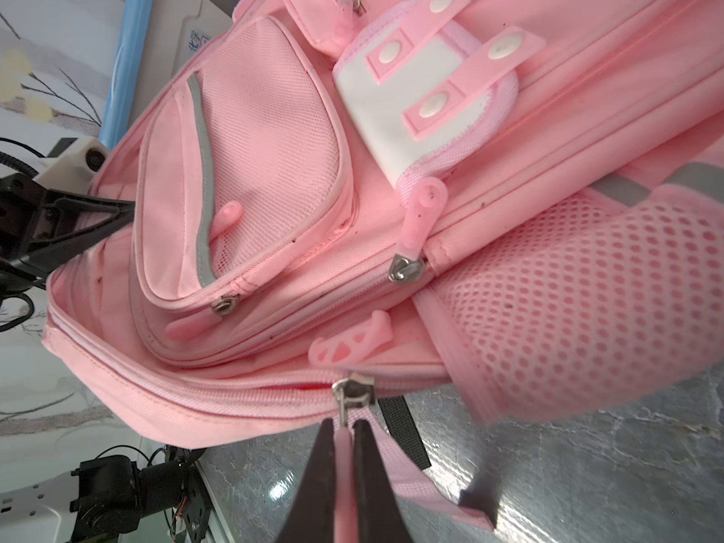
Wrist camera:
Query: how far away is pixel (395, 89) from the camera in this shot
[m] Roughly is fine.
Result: 0.14 metres.
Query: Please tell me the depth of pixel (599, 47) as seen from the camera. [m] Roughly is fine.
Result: 0.11 metres.
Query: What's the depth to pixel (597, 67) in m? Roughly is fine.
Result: 0.11 metres.
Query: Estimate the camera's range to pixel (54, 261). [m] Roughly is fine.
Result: 0.22 metres.
